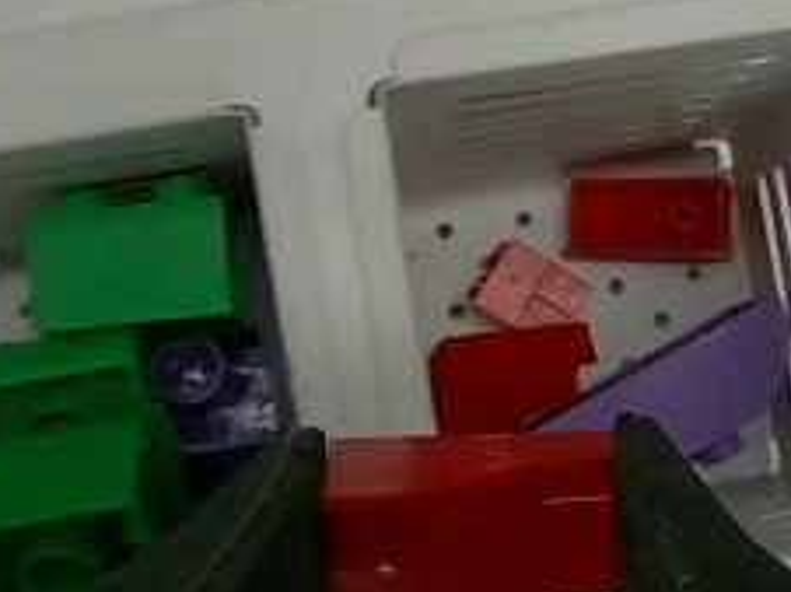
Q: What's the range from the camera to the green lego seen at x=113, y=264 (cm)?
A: 22 centimetres
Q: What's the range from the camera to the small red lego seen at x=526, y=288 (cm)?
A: 29 centimetres
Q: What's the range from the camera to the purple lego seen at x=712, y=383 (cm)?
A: 27 centimetres
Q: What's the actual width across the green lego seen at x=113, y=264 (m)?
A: 0.02 metres
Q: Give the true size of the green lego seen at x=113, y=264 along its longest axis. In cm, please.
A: 3 centimetres
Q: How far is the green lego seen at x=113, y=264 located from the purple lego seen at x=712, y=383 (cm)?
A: 11 centimetres
